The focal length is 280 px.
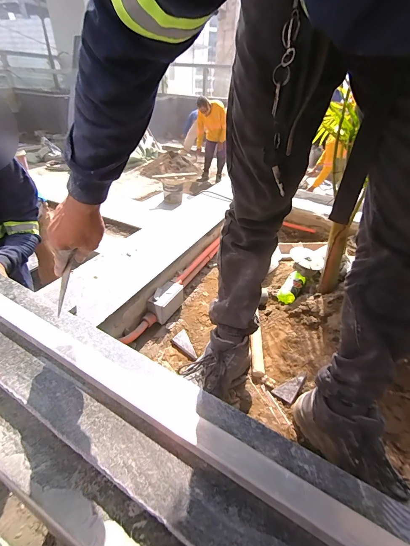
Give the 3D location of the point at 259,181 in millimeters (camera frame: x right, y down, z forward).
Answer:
(90, -152, 459)

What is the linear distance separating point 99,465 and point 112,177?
1.273 ft

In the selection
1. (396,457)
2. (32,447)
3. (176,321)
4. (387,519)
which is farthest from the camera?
(176,321)

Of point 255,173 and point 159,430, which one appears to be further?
point 255,173

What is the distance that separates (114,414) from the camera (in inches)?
16.88

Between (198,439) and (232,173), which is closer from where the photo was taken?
(198,439)

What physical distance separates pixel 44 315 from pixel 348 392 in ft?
2.044

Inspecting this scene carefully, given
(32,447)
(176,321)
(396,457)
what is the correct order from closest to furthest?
1. (32,447)
2. (396,457)
3. (176,321)

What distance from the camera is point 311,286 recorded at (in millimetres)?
905

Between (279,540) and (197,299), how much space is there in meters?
0.682

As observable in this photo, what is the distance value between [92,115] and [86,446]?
1.410 ft

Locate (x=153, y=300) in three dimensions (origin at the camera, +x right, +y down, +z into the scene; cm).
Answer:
(-15.5, 8.1, 82.2)

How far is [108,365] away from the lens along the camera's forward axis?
494mm

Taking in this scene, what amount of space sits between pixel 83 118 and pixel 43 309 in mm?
445

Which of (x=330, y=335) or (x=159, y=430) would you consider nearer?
(x=159, y=430)

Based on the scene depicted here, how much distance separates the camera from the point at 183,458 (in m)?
0.383

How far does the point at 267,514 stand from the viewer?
0.334 meters

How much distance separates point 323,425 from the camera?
1.750ft

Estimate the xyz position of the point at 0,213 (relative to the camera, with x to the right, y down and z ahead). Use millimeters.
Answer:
(-654, -189, 882)

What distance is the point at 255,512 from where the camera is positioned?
1.104 ft

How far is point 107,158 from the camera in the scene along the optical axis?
355 millimetres

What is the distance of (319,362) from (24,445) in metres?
0.629

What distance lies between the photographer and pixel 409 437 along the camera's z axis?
60.7cm
